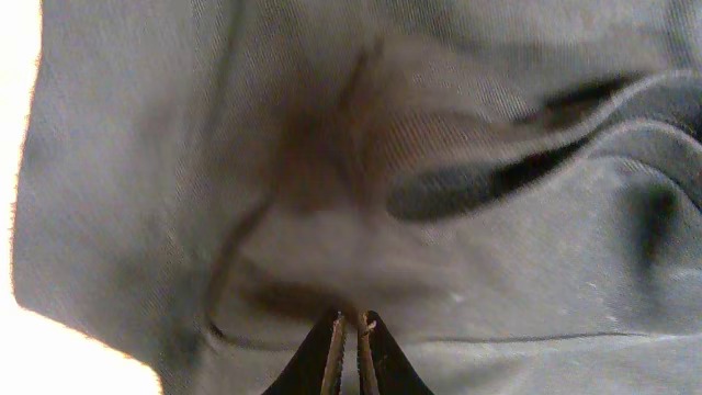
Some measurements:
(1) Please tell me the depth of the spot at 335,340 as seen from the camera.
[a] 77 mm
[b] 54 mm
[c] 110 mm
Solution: [a]
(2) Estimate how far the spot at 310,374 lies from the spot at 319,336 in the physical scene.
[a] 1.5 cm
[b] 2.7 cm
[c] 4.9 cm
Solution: [a]
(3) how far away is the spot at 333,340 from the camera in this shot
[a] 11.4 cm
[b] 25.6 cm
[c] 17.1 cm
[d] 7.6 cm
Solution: [d]
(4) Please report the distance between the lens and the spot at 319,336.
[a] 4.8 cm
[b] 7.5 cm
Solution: [b]
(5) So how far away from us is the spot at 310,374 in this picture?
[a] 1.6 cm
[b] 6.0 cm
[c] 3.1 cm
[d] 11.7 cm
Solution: [b]
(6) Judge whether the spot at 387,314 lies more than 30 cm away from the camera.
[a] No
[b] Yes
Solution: [a]
